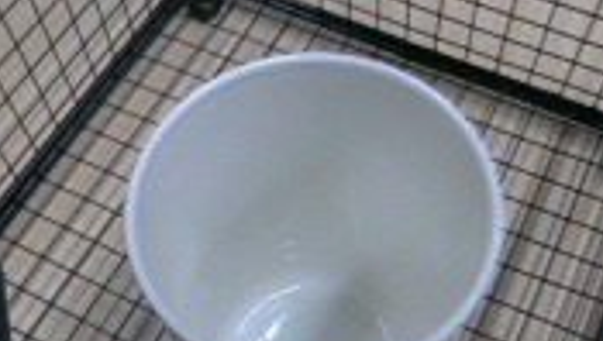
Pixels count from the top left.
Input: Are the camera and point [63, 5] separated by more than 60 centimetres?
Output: No.
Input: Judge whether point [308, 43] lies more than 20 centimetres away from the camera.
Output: Yes.
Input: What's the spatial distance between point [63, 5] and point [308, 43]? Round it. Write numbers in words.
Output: Eleven centimetres.
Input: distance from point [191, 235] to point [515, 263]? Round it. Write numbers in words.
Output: Thirteen centimetres.
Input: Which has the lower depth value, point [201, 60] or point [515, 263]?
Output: Point [515, 263].
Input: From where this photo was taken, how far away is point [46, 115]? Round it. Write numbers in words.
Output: Twenty-nine centimetres.
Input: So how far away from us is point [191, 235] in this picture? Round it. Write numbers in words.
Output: Eighteen centimetres.
